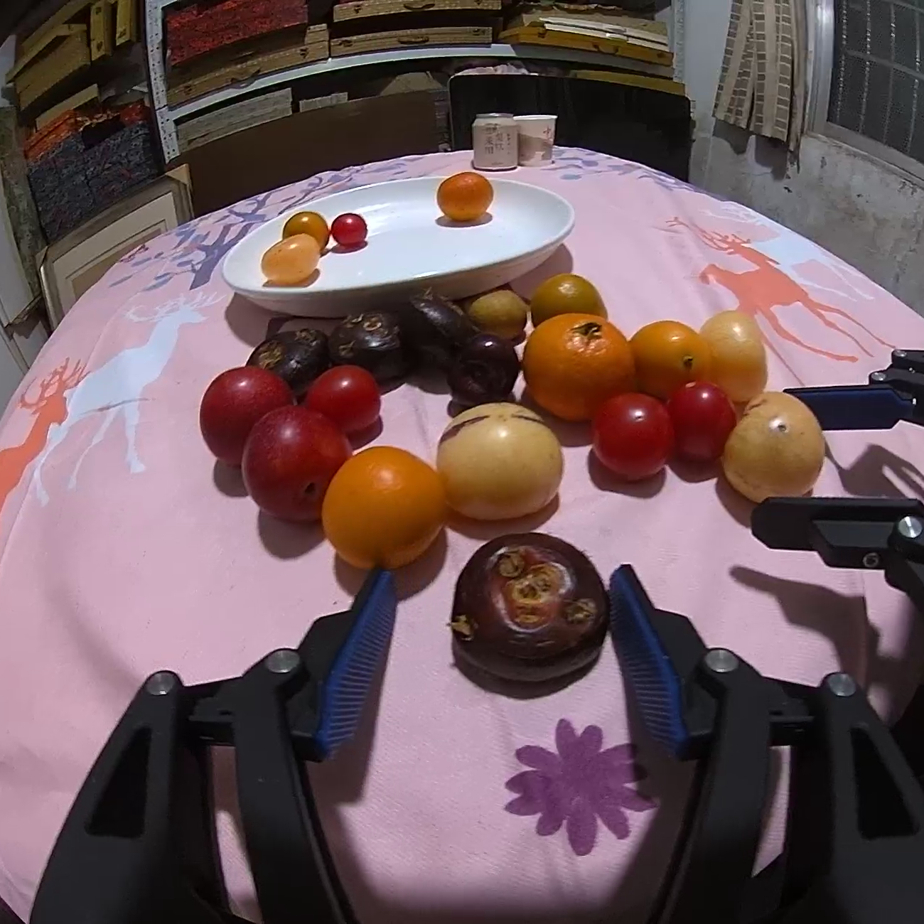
If a detector's box slid from the small orange @ (386,508) onto the tomato @ (631,425) by mistake, did it slide left or right? Right.
Would light from a torch held at the small orange @ (386,508) have to travel right or left across the picture to reach the tomato @ (631,425)? Right.
